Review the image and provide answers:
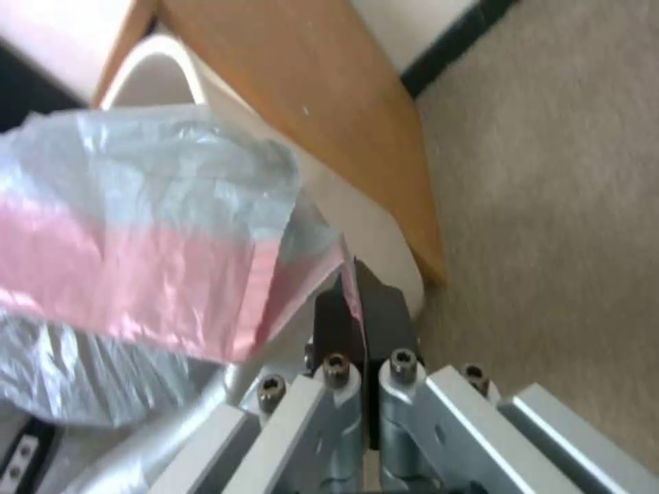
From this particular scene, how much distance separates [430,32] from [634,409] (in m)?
0.532

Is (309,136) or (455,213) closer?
(309,136)

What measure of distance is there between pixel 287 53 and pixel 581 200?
37.9cm

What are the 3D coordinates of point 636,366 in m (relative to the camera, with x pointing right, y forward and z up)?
(0.311, 0.334, -0.090)

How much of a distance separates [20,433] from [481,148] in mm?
584

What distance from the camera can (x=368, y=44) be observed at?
61.2cm

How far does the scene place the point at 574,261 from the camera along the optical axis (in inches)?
15.57

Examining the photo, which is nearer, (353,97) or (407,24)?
(353,97)

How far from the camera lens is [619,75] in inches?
16.41

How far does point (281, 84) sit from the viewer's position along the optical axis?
34.0cm

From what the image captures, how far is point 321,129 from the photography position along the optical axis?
37.6 centimetres

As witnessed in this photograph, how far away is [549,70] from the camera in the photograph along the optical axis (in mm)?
483

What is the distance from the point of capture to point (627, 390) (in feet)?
1.094

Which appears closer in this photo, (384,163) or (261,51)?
(261,51)

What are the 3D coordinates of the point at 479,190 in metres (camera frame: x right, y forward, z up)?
(0.229, 0.507, 0.067)

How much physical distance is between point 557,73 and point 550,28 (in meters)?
0.068

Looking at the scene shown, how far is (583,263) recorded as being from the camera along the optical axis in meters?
0.389
